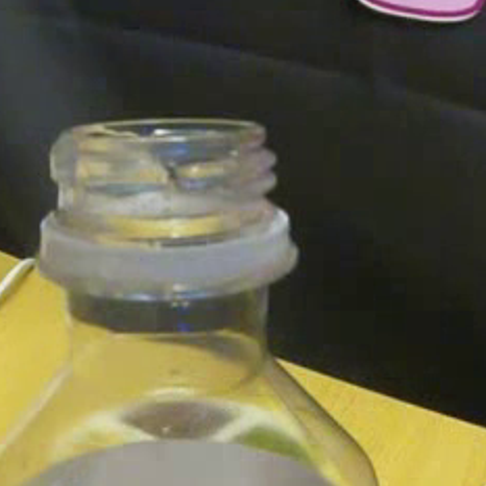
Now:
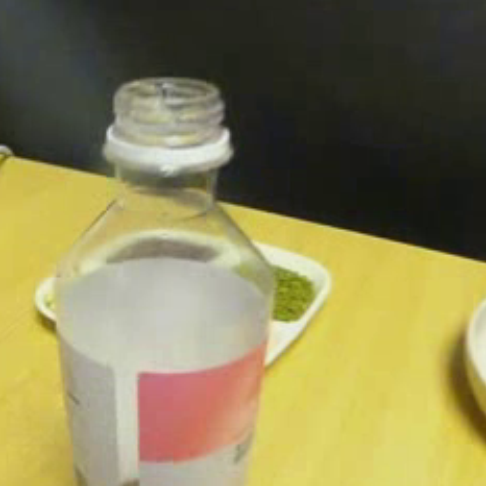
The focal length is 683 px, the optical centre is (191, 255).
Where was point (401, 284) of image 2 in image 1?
[407, 454]
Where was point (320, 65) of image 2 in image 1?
[357, 209]
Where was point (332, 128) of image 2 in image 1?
[362, 272]
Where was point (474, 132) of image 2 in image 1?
out of view
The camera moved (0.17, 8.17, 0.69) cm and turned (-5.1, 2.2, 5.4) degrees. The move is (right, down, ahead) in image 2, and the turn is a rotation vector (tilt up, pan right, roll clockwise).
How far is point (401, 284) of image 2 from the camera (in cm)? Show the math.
Match in image 1: (407, 454)
Lens distortion: too large to triangulate
Estimated depth ≈ 44.1 cm
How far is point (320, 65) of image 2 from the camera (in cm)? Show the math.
Match in image 1: (357, 209)
Lens distortion: too large to triangulate
Estimated depth ≈ 57.5 cm
